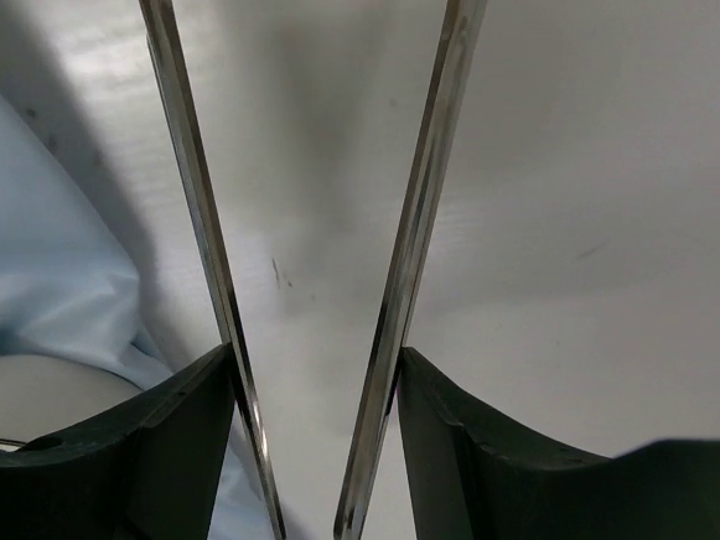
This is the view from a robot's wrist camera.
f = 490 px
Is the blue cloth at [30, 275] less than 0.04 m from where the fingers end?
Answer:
no
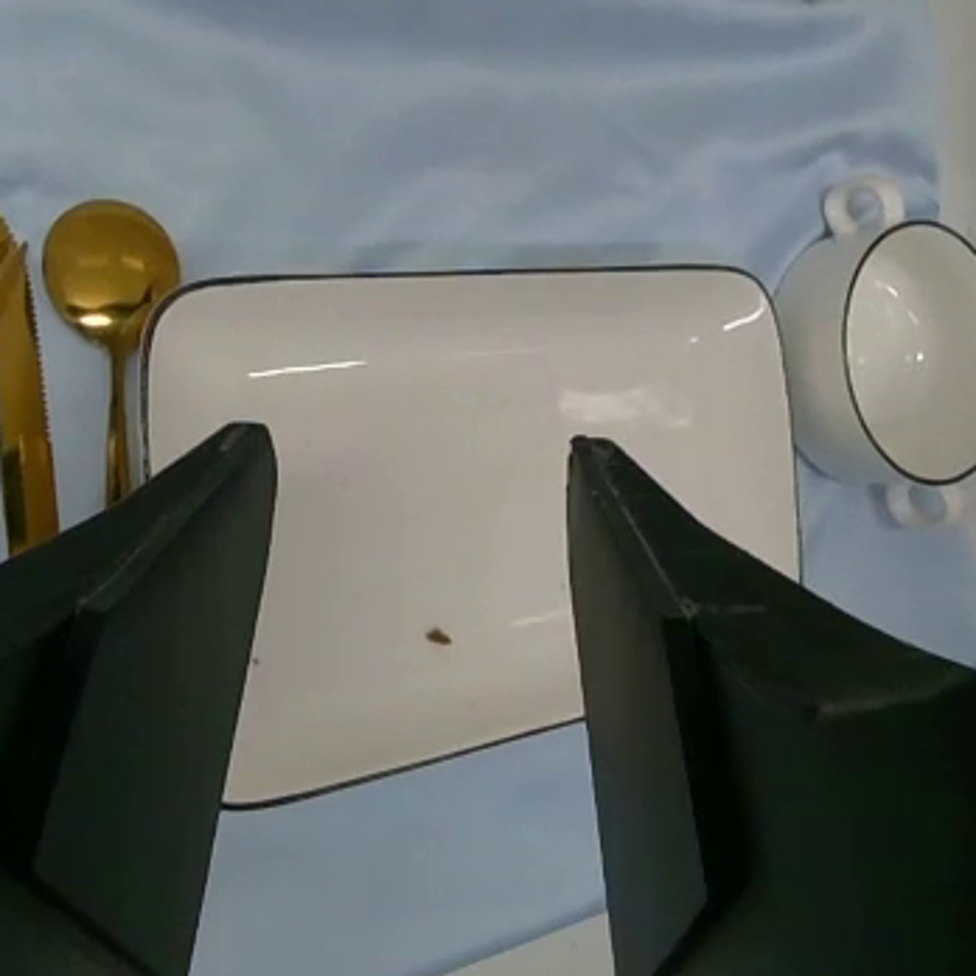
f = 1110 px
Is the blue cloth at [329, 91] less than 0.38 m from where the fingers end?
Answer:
yes
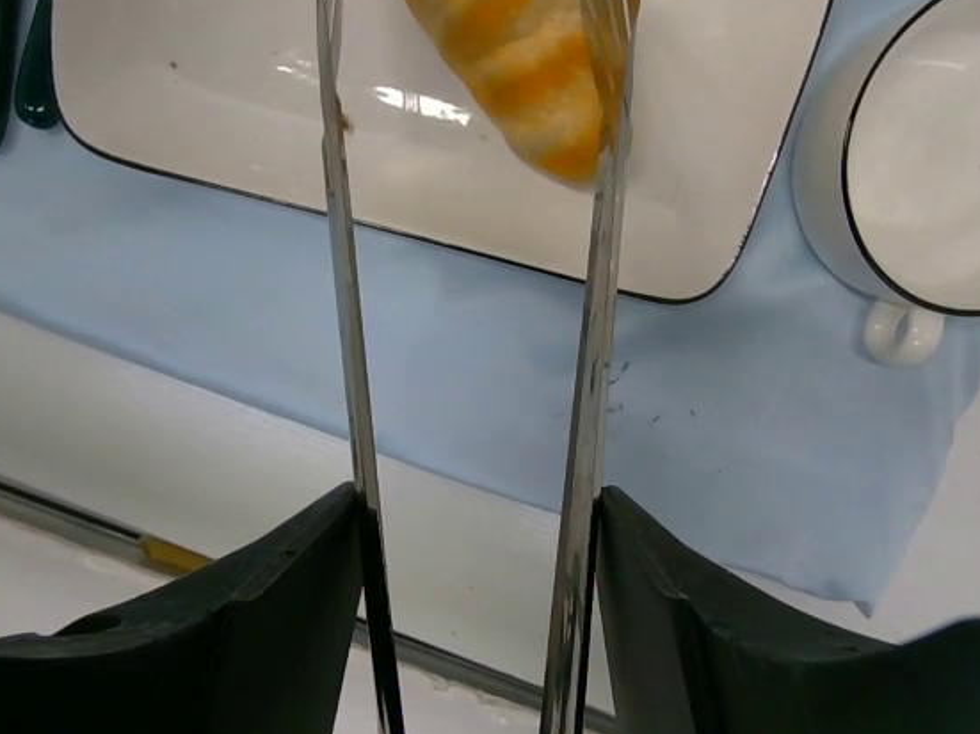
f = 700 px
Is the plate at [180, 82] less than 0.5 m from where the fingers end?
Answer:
yes
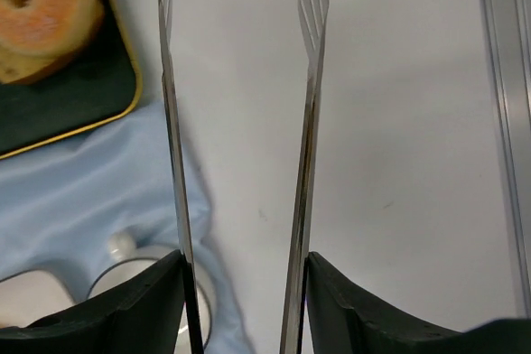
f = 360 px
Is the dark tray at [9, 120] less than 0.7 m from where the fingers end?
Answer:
yes
